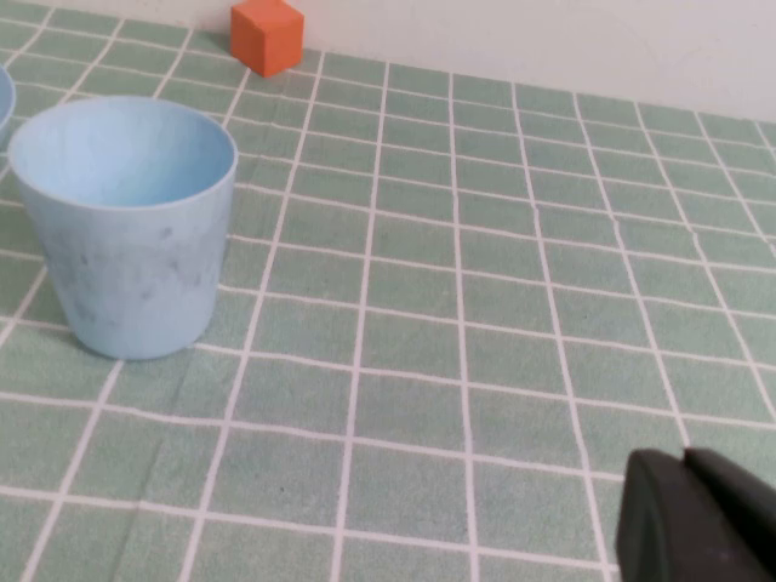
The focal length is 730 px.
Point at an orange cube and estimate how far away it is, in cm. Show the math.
Position in the image: (268, 27)
Edges: (230, 38), (302, 38)
Span in the image = 302 - 230 = 72 px
Physical span ≈ 5.2 cm
Depth = focal length · physical span / span in the image = 730 · 5.2 / 72 = 52.7 cm
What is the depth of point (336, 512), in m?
0.277
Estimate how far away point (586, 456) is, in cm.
32.1
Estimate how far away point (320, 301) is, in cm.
36.4
